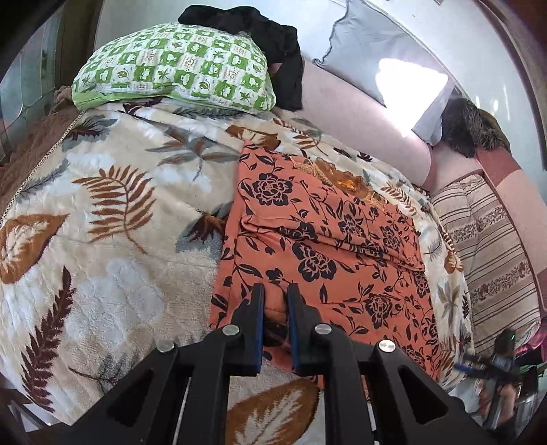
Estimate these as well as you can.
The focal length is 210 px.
[request] At what distance from the camera does the spot at pixel [366, 170] appear? Answer in m.
[reply] Approx. 0.573 metres
[request] The spot at pixel [118, 347] or the spot at pixel [329, 309]: which one is farther away from the camera?
[reply] The spot at pixel [329, 309]
[request] The spot at pixel [106, 241] or the spot at pixel [296, 311]: which one is nearer the camera?
[reply] The spot at pixel [296, 311]
[request] What's the camera depth reading for the spot at pixel [376, 240]? Answer in m.
[reply] Approx. 0.397 metres
